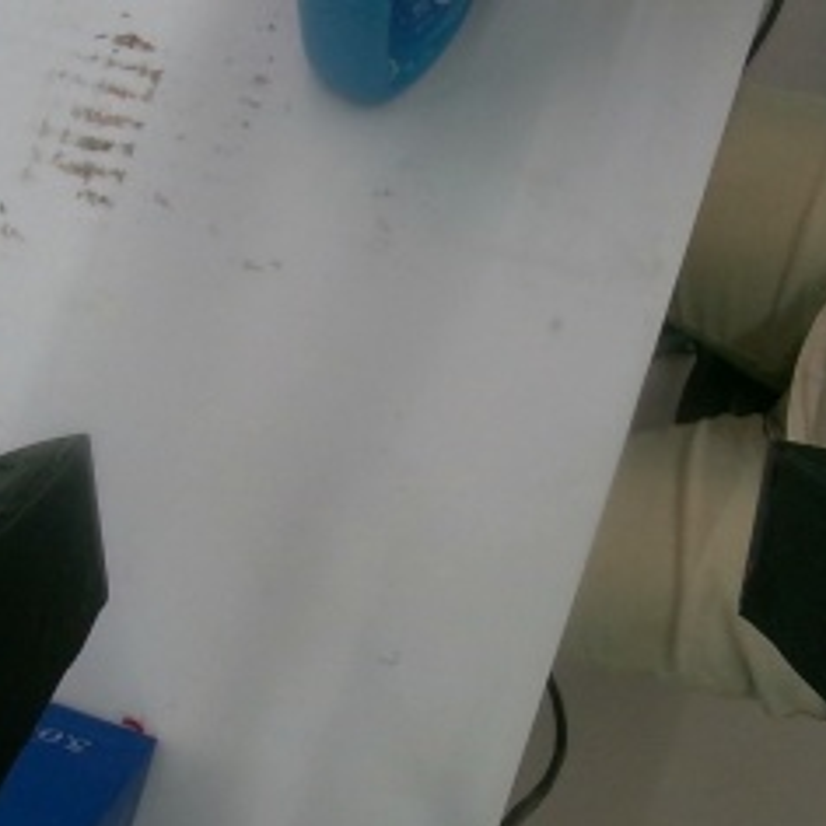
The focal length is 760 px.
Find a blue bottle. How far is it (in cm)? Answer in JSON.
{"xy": [376, 40], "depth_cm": 26.7}
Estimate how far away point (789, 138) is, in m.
0.435
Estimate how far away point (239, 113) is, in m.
0.312
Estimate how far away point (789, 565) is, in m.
0.089
